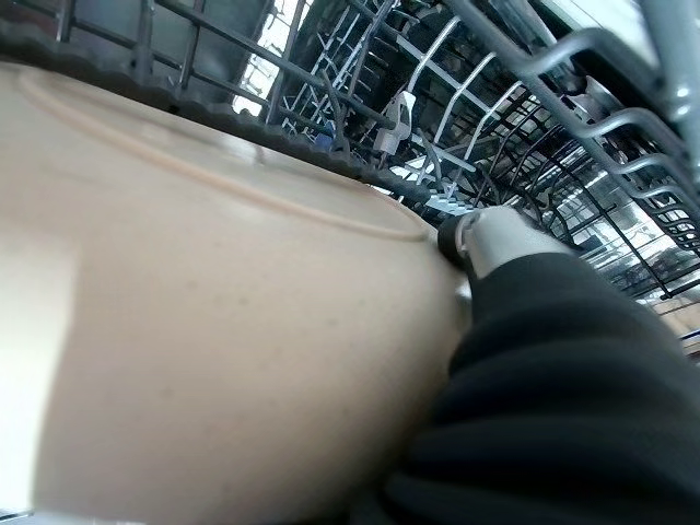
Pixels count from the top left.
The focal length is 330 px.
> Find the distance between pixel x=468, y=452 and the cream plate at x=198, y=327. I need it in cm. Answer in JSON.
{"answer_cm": 4.6}
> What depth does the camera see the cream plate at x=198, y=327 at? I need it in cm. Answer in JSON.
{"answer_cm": 5.6}
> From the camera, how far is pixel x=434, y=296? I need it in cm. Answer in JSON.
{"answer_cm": 8.3}
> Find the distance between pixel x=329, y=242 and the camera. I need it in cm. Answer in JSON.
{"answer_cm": 7.7}
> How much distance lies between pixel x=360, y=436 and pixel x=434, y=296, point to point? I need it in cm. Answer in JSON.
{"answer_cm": 3.7}
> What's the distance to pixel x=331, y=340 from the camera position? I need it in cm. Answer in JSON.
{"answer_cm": 6.5}
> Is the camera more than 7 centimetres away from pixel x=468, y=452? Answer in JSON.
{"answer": false}
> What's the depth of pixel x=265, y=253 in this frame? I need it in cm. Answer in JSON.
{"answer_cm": 6.7}
